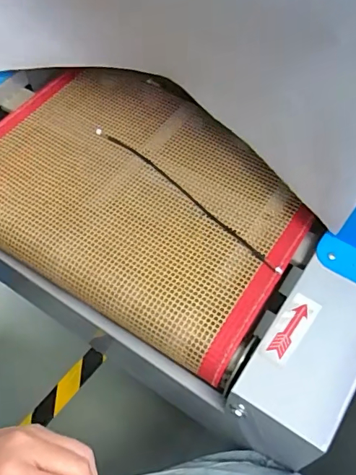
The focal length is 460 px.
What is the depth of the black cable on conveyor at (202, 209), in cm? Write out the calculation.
Edges: (98, 128), (282, 271)
Physical size: about 25.8 cm
Size in pixels = sqrt((282 - 98)^2 + (271 - 128)^2) = 233 px
Distance = focal length * physical size / size in pixels = 460 * 25.8 / 233 = 50.9 cm
